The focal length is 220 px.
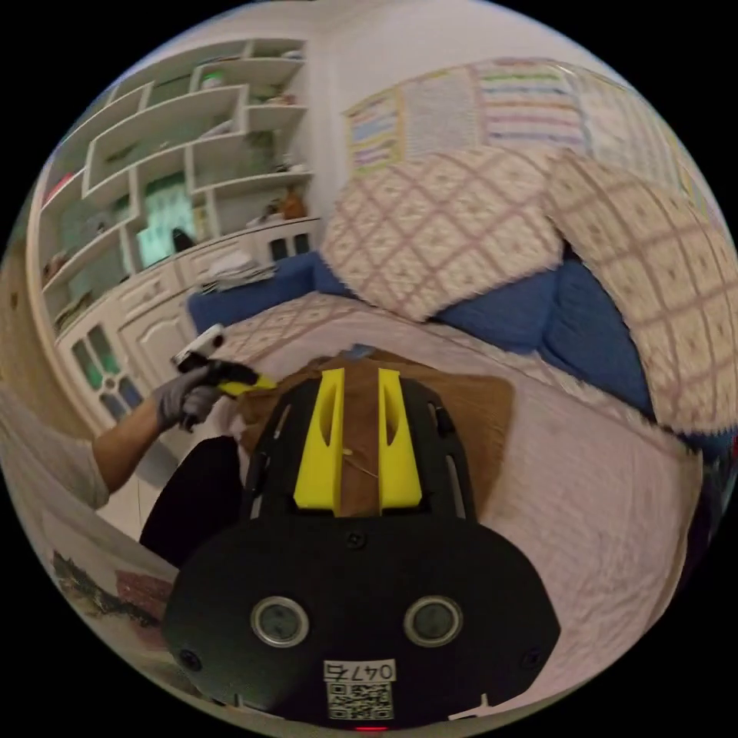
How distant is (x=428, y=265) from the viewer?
59.1 cm

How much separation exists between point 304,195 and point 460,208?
1.484 metres

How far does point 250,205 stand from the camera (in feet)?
4.745

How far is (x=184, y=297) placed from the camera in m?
0.978

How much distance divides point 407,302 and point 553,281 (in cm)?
45.3

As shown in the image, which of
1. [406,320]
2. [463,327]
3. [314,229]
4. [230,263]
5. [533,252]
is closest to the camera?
[533,252]

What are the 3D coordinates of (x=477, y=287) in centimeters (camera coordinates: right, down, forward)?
(28.3, -23.4, 51.0)

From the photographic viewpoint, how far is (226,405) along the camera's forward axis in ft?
1.641

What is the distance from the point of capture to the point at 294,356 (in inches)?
24.05

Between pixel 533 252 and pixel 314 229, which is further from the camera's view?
pixel 314 229

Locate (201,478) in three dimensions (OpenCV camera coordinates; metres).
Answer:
(-0.335, 0.202, 0.318)

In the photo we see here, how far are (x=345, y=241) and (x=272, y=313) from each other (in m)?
0.486

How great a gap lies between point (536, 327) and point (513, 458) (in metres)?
0.386

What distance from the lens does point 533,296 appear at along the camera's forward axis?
0.448 m

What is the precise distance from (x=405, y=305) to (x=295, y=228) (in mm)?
1197

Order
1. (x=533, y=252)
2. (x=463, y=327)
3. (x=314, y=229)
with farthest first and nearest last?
(x=314, y=229)
(x=463, y=327)
(x=533, y=252)

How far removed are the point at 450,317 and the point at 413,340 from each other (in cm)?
14.0

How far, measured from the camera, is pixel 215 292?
818mm

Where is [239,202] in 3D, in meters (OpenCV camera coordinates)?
(-1.195, -1.558, 1.355)

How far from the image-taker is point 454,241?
52.6cm

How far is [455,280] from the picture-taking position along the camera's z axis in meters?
0.545

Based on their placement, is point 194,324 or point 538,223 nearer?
point 538,223

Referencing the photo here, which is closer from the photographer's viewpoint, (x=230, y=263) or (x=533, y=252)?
(x=533, y=252)
